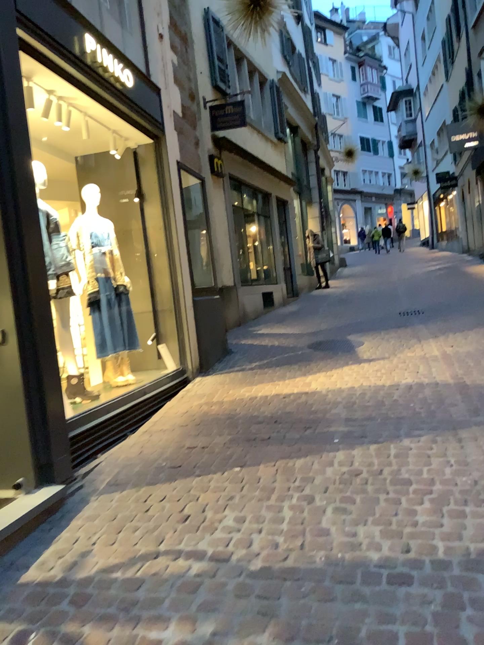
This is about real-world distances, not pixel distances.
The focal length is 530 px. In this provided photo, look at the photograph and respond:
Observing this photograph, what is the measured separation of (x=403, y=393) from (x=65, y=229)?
119 inches

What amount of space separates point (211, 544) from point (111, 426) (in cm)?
183

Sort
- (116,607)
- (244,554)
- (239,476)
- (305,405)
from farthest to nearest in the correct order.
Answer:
1. (305,405)
2. (239,476)
3. (244,554)
4. (116,607)

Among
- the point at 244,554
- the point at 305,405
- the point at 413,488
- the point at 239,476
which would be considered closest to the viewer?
the point at 244,554

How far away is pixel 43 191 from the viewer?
395 centimetres

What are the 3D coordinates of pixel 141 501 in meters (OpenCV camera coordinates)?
(-0.55, 1.02, 2.93)

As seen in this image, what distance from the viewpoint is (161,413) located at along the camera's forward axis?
4.45m

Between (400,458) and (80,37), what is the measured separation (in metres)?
3.73

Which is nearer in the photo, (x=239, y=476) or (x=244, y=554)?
(x=244, y=554)

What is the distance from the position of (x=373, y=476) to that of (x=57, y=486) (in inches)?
70.5

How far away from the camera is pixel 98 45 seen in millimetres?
4367

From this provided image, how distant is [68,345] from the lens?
3742 mm

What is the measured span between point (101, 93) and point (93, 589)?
3.86 metres

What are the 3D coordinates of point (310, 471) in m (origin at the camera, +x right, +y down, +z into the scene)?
(0.40, 0.90, 3.08)

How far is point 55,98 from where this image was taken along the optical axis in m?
4.17

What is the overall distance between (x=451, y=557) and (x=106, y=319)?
365cm

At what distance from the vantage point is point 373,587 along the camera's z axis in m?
1.98

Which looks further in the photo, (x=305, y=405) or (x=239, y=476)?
(x=305, y=405)

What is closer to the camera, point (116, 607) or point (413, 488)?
point (116, 607)

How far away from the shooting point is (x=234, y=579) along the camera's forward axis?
212 cm

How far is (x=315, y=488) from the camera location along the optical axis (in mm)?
2855

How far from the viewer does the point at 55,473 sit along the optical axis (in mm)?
3170

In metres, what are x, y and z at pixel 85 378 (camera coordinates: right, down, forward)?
(-1.24, 0.50, 4.27)
